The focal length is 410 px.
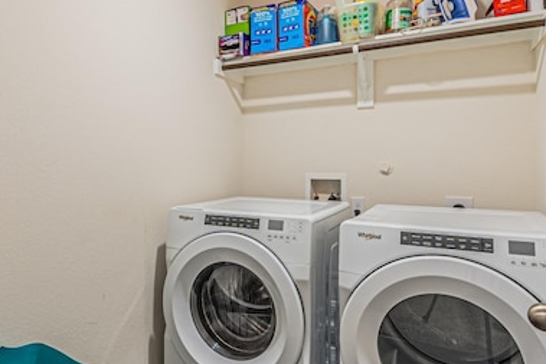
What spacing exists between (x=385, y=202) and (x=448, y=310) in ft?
2.92

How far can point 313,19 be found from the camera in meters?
2.21

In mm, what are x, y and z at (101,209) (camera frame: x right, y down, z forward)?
(-676, 107, 1510)

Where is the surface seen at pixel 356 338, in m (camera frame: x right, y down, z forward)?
(0.26, 0.50, 1.37)

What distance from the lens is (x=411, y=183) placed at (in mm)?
2215

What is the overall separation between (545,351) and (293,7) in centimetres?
176

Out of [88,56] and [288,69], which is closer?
[88,56]

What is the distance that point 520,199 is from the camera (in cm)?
207

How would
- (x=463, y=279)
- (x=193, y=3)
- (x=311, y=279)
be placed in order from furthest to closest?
(x=193, y=3), (x=311, y=279), (x=463, y=279)

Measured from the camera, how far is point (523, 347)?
1.24 m

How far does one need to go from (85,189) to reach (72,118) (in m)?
0.27

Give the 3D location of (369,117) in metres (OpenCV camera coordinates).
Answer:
(0.50, -0.35, 2.29)

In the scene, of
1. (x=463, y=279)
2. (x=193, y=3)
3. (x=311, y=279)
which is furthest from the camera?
(x=193, y=3)

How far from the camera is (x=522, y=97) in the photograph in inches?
81.1

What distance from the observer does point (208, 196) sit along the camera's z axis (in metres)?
2.20

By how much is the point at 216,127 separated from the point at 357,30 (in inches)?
34.7

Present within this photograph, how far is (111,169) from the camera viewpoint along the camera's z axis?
1.55 meters

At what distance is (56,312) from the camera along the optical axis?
52.0 inches

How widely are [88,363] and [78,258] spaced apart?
15.8 inches

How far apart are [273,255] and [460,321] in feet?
2.05

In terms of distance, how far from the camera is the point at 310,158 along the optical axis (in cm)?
240

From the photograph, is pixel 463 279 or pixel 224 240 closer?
pixel 463 279

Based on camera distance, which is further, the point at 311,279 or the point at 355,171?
the point at 355,171
